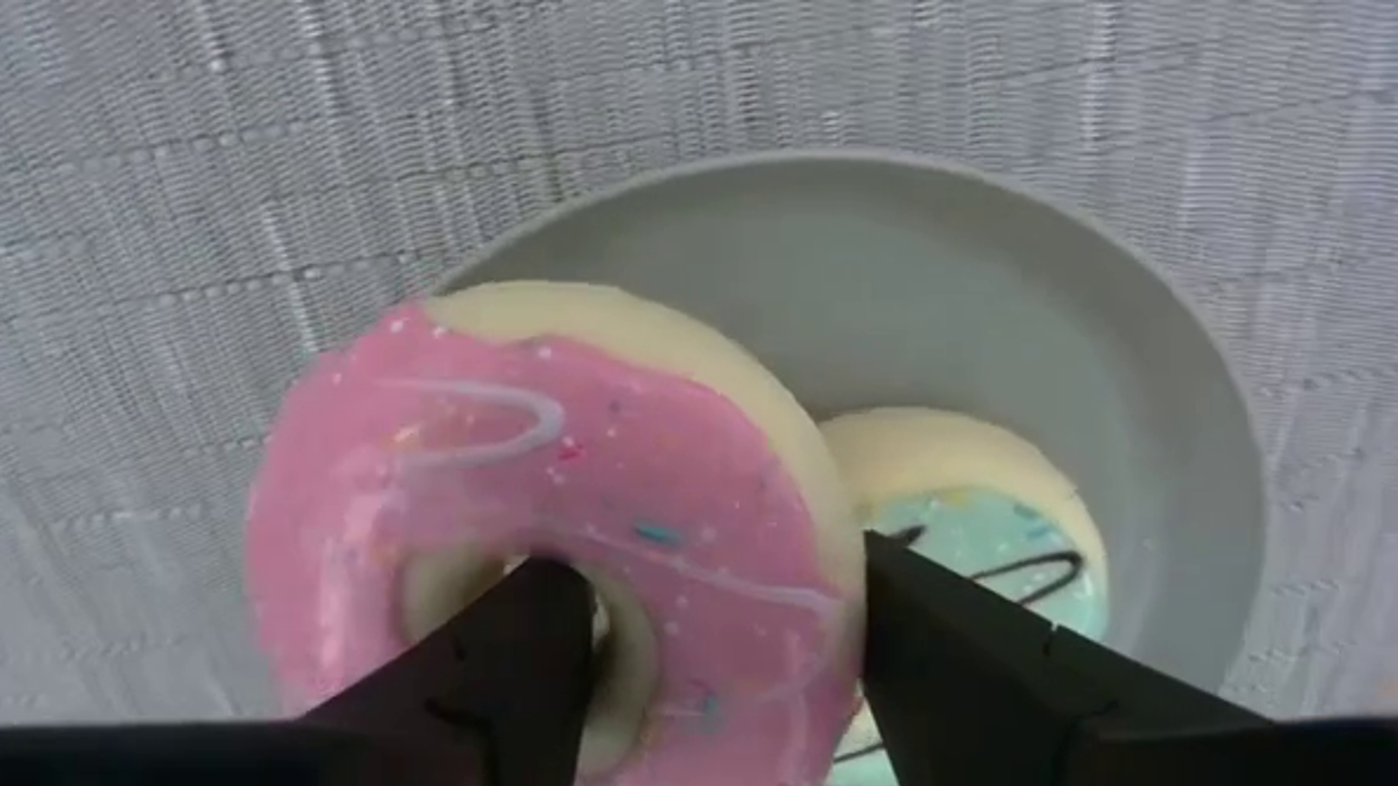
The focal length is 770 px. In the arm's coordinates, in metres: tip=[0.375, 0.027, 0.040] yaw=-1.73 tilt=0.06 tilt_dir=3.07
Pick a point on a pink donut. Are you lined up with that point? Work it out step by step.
Pink donut: at (563, 509)
Where the gripper would land: (721, 557)
Offset right in the image ≈ -0.019 m
Offset up in the image ≈ 0.019 m
Image right, in the arm's axes = (cos(yaw), sin(yaw)) = (cos(-1.73), sin(-1.73)) = (-0.159, -0.987)
Image up, in the arm's axes = (-sin(yaw), cos(yaw)) = (0.987, -0.159)
Move = offset right × image right + offset up × image up = -0.019 × (-0.159, -0.987) + 0.019 × (0.987, -0.159) = (0.022, 0.016) m
Target = tip + move = (0.375, 0.027) + (0.022, 0.016) = (0.397, 0.043) m
Distance to move = √(0.022² + 0.016²) = 0.027 m
Lined up (within 0.02 m)? 0.027 ≥ 0.02, so no
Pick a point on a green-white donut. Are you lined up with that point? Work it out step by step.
Green-white donut: at (975, 554)
Where the gripper would land: (721, 557)
Offset right in the image ≈ 0.046 m
Offset up in the image ≈ -0.012 m
Image right, in the arm's axes = (cos(yaw), sin(yaw)) = (cos(-1.73), sin(-1.73)) = (-0.159, -0.987)
Image up, in the arm's axes = (-sin(yaw), cos(yaw)) = (0.987, -0.159)
Move = offset right × image right + offset up × image up = 0.046 × (-0.159, -0.987) + (-0.012) × (0.987, -0.159) = (-0.019, -0.043) m
Target = tip + move = (0.375, 0.027) + (-0.019, -0.043) = (0.356, -0.016) m
Distance to move = √((-0.019)² + (-0.043)²) = 0.047 m
Lined up (within 0.02 m)? 0.047 ≥ 0.02, so no
